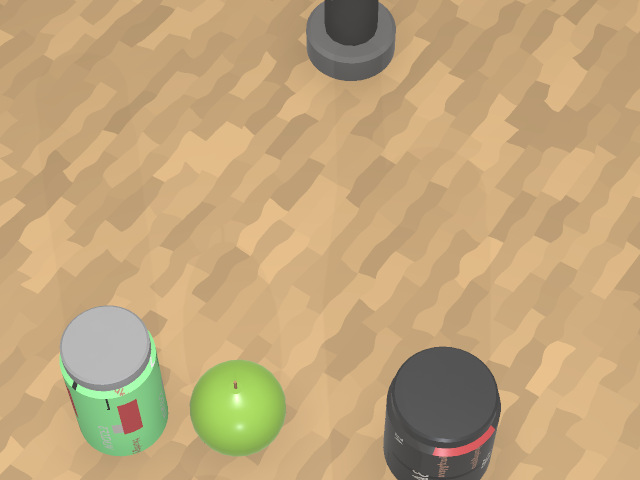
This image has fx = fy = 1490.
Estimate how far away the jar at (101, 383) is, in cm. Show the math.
Physical span ≈ 7.2 cm
Opposite edges: (68, 392), (159, 369)
Apparent span = √((159 - 68)² + (392 - 369)²) = 94 px
Distance from the camera = focal length · physical span / apparent span = 1490 · 7.2 / 94 = 114.1 cm
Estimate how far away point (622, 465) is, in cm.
122.5
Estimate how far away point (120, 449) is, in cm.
121.4
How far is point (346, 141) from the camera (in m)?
1.40
